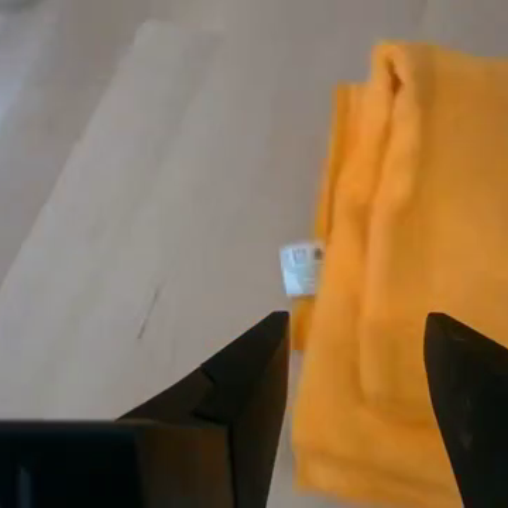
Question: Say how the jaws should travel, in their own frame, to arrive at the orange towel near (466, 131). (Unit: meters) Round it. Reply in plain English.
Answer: For the jaws to reach the orange towel near (466, 131), they need to travel 0.05 meters to the right, 0.04 meters up and 0.09 meters forward.

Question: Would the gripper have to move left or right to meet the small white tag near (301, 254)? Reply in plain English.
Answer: With respect to the fingers, the small white tag near (301, 254) is located on the left.

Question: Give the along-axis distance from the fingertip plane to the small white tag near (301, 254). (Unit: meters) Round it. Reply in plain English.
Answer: The along-axis distance from the fingertips to the small white tag near (301, 254) works out to 0.08 meters.

